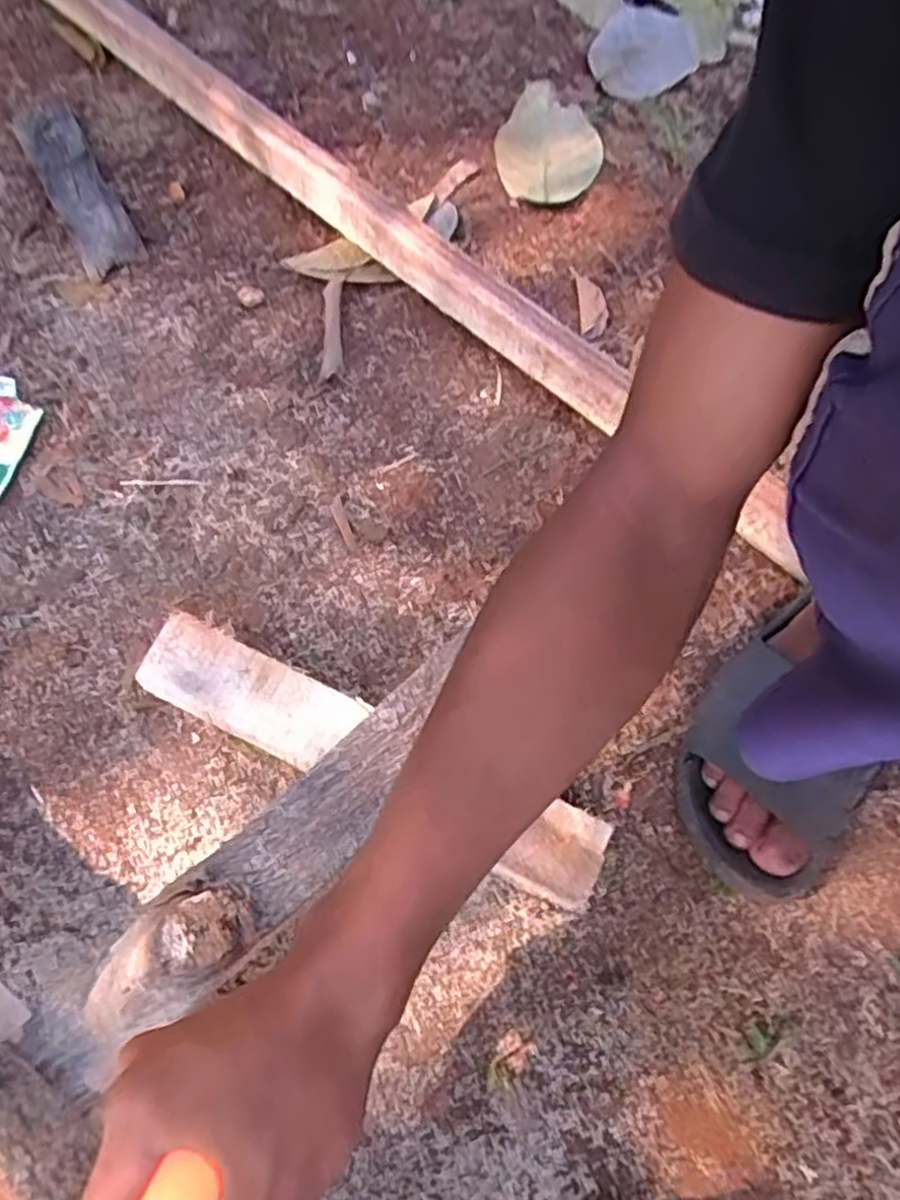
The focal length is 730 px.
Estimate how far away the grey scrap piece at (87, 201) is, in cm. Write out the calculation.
Endpoints: (38, 106), (121, 267)
Real size ≈ 16.8 cm
Apparent size = √((121 - 38)² + (267 - 106)²) = 181 px
Distance from the camera = focal length · real size / apparent size = 730 · 16.8 / 181 = 67.8 cm
